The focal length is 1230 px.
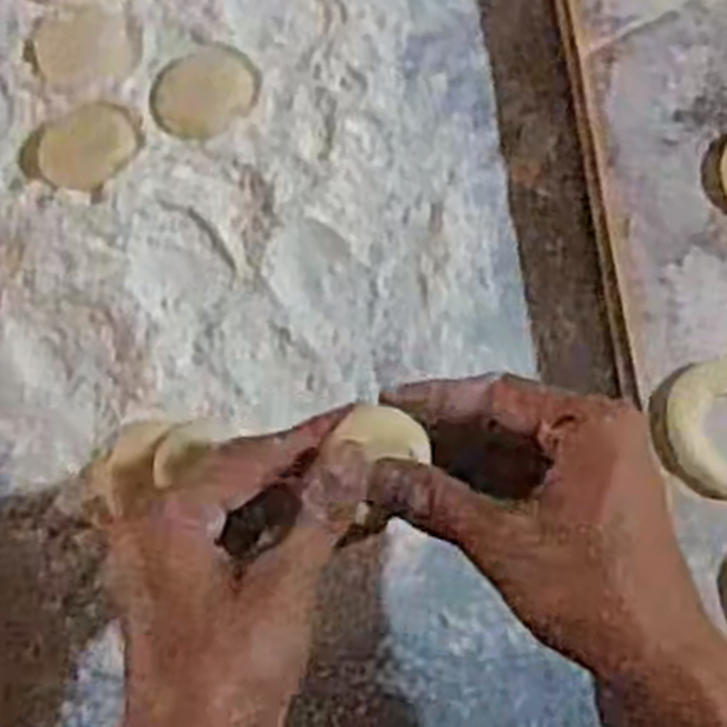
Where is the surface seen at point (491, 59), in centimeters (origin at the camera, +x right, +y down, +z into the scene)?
(6.1, -14.4, 58.4)

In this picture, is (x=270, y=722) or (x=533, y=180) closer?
(x=270, y=722)

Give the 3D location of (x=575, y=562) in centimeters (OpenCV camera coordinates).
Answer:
(6.8, 6.4, 38.8)

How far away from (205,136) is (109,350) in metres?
0.104

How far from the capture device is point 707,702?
374mm

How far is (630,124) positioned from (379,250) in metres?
0.126

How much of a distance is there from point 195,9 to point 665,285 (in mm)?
249

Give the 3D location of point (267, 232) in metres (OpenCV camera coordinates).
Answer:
(-0.042, -0.059, 0.562)

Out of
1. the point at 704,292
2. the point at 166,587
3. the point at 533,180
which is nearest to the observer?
the point at 166,587

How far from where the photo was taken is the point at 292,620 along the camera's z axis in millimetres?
406

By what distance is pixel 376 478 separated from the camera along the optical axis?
43.0cm

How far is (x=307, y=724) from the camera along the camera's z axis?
52.6 cm

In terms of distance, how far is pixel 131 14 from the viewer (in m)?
0.578

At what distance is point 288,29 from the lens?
1.897 feet

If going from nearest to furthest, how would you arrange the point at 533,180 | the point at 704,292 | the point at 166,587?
the point at 166,587, the point at 704,292, the point at 533,180

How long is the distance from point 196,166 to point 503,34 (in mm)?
158

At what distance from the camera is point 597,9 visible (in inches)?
21.46

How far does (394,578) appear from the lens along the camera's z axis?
538mm

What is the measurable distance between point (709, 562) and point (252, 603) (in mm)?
205

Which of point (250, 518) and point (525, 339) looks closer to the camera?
point (250, 518)

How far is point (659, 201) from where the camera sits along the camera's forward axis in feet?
1.724

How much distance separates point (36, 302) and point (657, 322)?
268mm

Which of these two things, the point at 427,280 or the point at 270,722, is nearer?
the point at 270,722
